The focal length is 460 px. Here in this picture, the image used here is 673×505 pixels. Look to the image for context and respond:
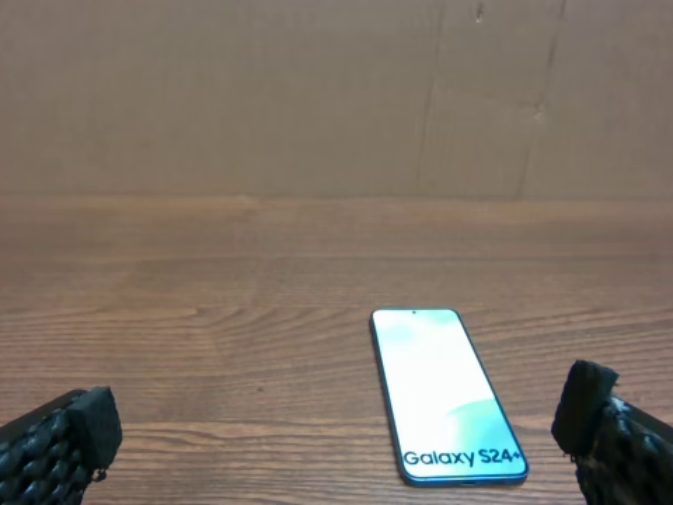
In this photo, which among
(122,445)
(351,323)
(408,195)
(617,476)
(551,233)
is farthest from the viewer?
(408,195)

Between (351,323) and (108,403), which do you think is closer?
(108,403)

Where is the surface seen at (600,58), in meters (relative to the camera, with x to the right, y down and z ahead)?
(0.318, -0.234, 0.555)

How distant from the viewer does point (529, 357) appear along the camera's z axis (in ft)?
1.19

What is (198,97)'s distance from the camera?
534 mm

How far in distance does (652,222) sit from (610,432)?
617 millimetres

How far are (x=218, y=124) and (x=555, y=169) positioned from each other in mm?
446

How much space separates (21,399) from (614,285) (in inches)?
20.38

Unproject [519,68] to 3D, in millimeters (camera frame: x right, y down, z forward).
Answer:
(220, -222, 553)

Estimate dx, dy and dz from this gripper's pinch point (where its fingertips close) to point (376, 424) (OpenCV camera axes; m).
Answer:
(0.030, 0.078, 0.203)

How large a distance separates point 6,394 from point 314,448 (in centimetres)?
21.7

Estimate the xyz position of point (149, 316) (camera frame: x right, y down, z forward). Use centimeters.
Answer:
(-16.0, 5.5, 38.3)

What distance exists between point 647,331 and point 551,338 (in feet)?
0.29

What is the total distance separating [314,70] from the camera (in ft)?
1.75

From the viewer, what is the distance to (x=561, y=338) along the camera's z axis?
38.2 centimetres

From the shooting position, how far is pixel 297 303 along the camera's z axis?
40.8 centimetres

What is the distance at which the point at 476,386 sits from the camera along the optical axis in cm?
32.4

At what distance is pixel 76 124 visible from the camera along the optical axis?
53.6 cm

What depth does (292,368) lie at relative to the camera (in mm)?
338

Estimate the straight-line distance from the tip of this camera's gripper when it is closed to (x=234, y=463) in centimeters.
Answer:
20.4

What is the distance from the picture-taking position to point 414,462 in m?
0.27

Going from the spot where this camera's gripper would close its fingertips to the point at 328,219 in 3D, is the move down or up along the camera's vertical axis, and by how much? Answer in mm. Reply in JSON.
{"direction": "up", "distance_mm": 74}

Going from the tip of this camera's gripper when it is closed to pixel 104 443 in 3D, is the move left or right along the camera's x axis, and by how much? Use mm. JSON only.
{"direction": "left", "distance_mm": 44}

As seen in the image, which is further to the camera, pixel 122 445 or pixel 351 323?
pixel 351 323

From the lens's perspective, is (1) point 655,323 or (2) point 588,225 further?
(2) point 588,225

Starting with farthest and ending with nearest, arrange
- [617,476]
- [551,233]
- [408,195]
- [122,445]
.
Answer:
[408,195], [551,233], [122,445], [617,476]
